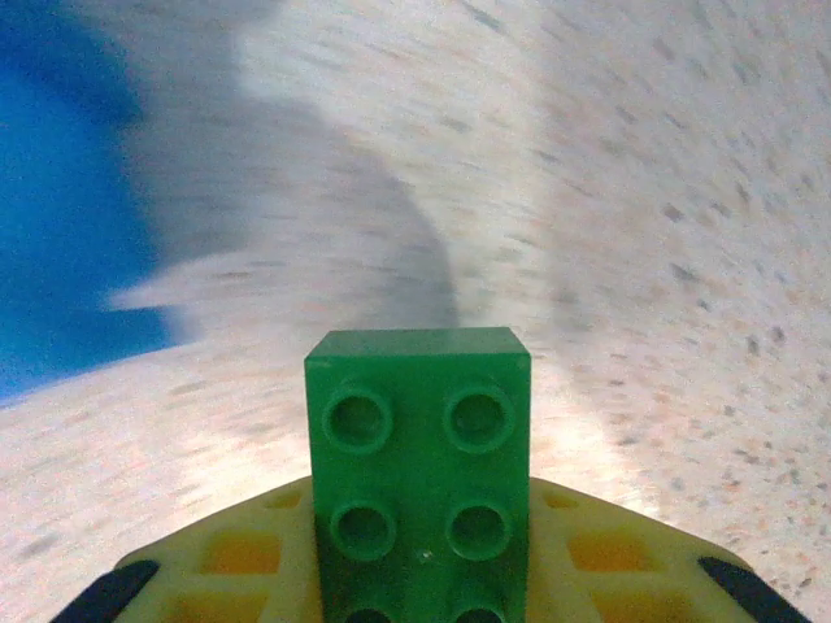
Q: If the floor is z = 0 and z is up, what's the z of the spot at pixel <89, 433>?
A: 0 millimetres
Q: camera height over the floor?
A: 130 millimetres
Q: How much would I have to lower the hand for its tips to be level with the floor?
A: 39 millimetres
